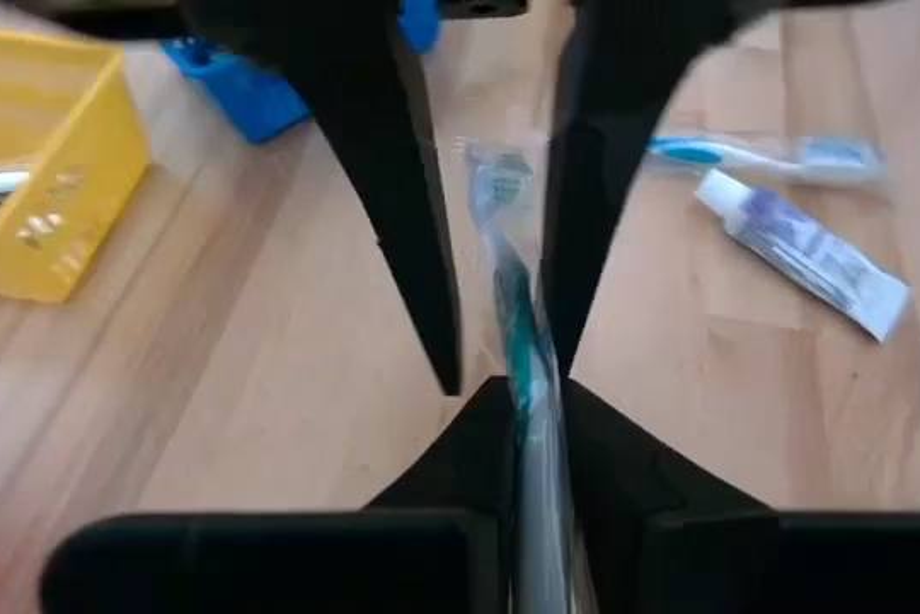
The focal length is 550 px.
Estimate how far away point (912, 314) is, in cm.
24.3
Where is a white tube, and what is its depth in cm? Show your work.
Position in the image: (772, 229)
Endpoints: (704, 180), (901, 317)
Span in pixels = sqrt((901 - 704)^2 + (317 - 180)^2) = 240 px
Physical span ≈ 10.4 cm
Distance = focal length * physical span / span in pixels = 550 * 10.4 / 240 = 23.8 cm
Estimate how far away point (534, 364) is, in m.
0.103
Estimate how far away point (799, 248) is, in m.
0.240
